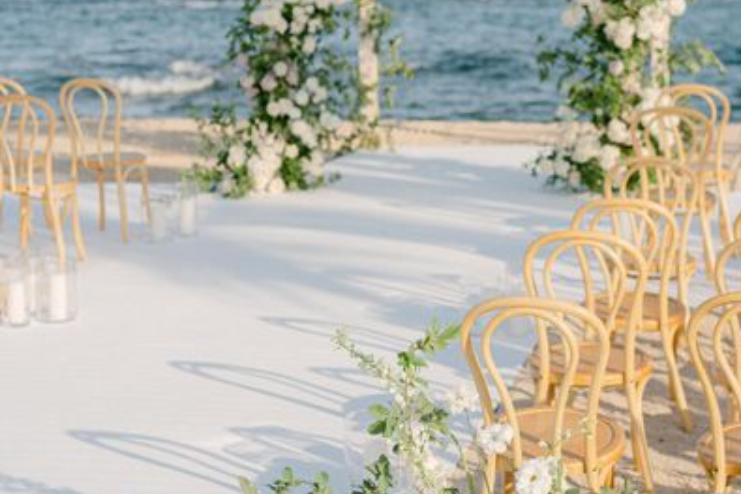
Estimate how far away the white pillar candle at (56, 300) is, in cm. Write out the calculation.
Edge pixels: (57, 270), (57, 323)
Real size ~ 22.7 cm
Size in pixels = 323 - 270 = 53 px
Focal length ~ 1530 px
Distance from the camera = focal length * real size / size in pixels = 1530 * 22.7 / 53 = 655.3 cm
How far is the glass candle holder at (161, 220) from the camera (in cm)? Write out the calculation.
Edge pixels: (160, 194), (159, 241)
Real size ~ 25.5 cm
Size in pixels = sqrt((160 - 159)**2 + (241 - 194)**2) = 47 px
Distance from the camera = focal length * real size / size in pixels = 1530 * 25.5 / 47 = 830.1 cm
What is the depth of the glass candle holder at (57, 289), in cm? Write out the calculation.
Edge pixels: (52, 254), (54, 324)
Real size ~ 30.2 cm
Size in pixels = sqrt((54 - 52)**2 + (324 - 254)**2) = 70 px
Distance from the camera = focal length * real size / size in pixels = 1530 * 30.2 / 70 = 660.1 cm
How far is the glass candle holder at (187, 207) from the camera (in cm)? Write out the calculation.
Edge pixels: (187, 178), (187, 236)
Real size ~ 32.4 cm
Size in pixels = 236 - 178 = 58 px
Distance from the camera = focal length * real size / size in pixels = 1530 * 32.4 / 58 = 854.7 cm
